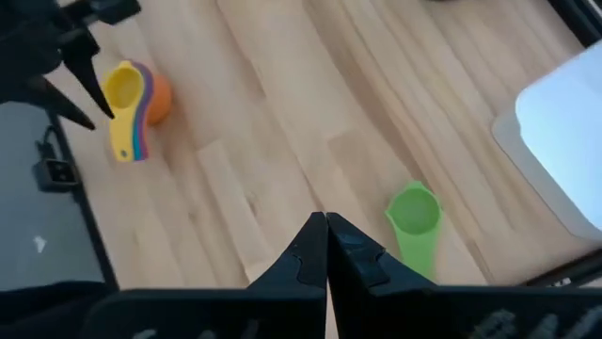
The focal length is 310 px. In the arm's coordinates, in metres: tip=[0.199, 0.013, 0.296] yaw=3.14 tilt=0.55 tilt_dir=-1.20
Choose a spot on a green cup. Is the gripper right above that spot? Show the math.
Green cup: pixel (414, 217)
Spot straight below the gripper: (357, 218)
Offset right in the image ≈ 0.071 m
Offset up in the image ≈ 0.002 m
Image right, in the arm's axes = (cos(yaw), sin(yaw)) = (cos(3.14), sin(3.14)) = (-1.000, 0.002)
Image up, in the arm's axes = (-sin(yaw), cos(yaw)) = (-0.002, -1.000)
Move = offset right × image right + offset up × image up = 0.071 × (-1.000, 0.002) + 0.002 × (-0.002, -1.000) = (-0.071, -0.002) m
New position = tip + move = (0.199, 0.013) + (-0.071, -0.002) = (0.128, 0.011) m
Distance to move = √((-0.071)² + (-0.002)²) = 0.071 m
Lined up (within 0.02 m)? 0.071 ≥ 0.02, so no
